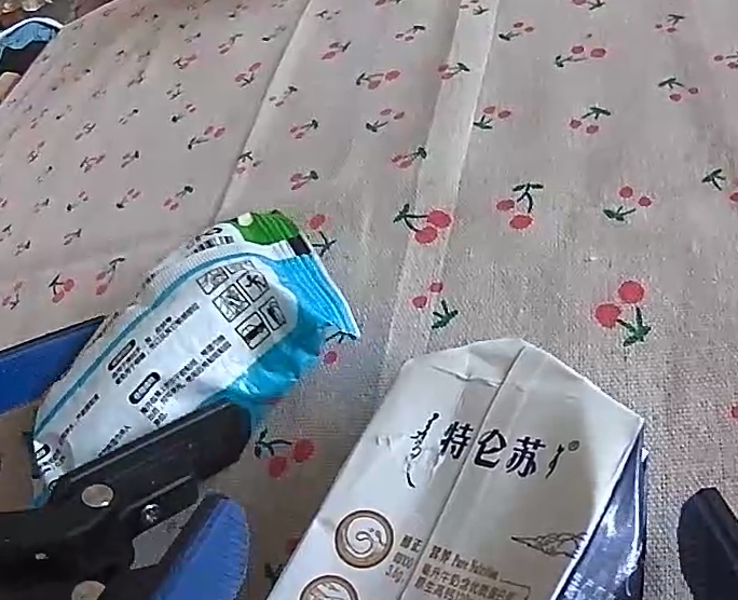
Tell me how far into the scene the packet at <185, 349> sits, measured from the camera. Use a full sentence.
From the viewpoint of this photo, the packet at <185, 349> is 6 in away.
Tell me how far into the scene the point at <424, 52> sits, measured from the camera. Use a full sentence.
From the viewpoint of this photo, the point at <424, 52> is 10 in away.
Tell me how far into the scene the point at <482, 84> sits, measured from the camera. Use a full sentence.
From the viewpoint of this photo, the point at <482, 84> is 9 in away.
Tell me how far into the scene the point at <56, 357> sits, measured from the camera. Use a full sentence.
From the viewpoint of this photo, the point at <56, 357> is 7 in away.
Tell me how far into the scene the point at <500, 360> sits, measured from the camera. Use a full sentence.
From the viewpoint of this photo, the point at <500, 360> is 5 in away.
